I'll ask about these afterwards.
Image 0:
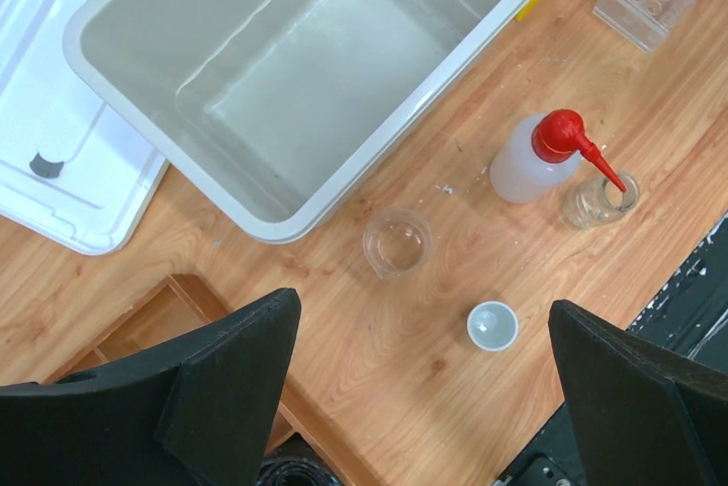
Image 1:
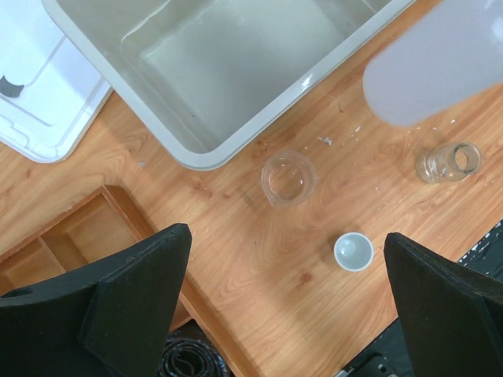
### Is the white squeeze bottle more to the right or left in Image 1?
Right.

